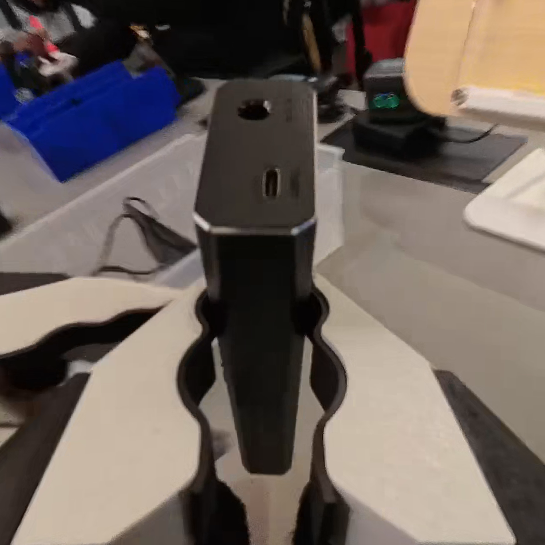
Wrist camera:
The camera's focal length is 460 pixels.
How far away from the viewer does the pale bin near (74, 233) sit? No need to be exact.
49 cm.
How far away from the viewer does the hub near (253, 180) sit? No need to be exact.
9 cm.
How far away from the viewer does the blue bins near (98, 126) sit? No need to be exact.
88 cm.
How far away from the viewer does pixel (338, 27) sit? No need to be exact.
313 cm.
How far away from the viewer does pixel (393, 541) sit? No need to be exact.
6 cm.
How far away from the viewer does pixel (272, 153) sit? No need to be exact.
10 cm.
